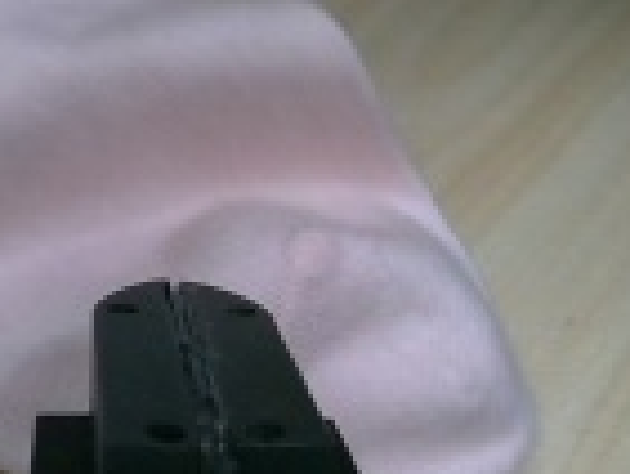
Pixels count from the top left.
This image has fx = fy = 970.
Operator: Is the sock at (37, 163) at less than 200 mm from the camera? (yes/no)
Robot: Yes.
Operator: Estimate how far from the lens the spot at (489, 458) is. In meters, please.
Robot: About 0.126 m.
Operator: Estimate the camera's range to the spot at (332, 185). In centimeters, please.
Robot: The camera is 13.9 cm from the spot at (332, 185).
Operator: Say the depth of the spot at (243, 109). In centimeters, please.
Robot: About 13.9 cm from the camera.
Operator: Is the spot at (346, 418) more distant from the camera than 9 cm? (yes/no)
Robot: Yes.
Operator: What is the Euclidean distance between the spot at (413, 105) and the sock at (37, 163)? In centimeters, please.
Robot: It comes to 6.5 cm.
